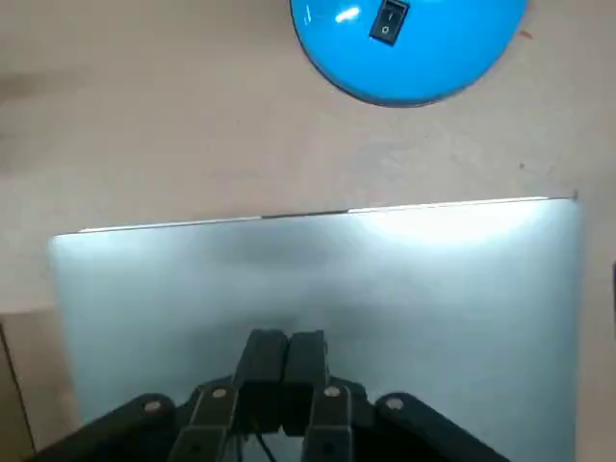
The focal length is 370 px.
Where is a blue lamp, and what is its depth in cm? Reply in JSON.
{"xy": [390, 52], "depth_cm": 22.0}
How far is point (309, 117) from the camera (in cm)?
23.5
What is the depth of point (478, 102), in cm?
22.9
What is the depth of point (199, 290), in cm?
24.2
